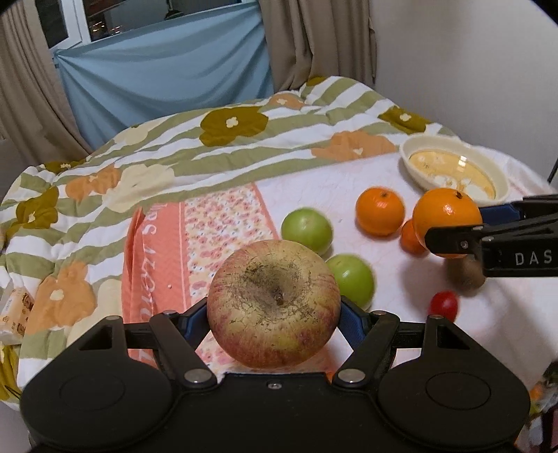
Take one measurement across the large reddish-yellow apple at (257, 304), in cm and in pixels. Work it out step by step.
True size ≈ 6.5 cm
Edges: (206, 306), (341, 301)
Size in pixels = √((341 - 206)² + (306 - 301)²) = 135 px
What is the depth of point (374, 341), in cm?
7.9
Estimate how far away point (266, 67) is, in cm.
127.2
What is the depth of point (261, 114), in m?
0.87
